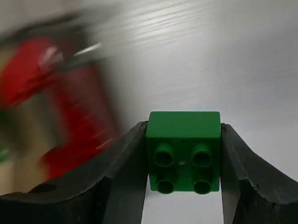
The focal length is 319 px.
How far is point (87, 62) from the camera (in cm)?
22.8
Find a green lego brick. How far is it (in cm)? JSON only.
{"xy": [183, 152], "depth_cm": 13.0}
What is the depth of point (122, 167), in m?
0.094
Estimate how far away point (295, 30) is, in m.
0.220
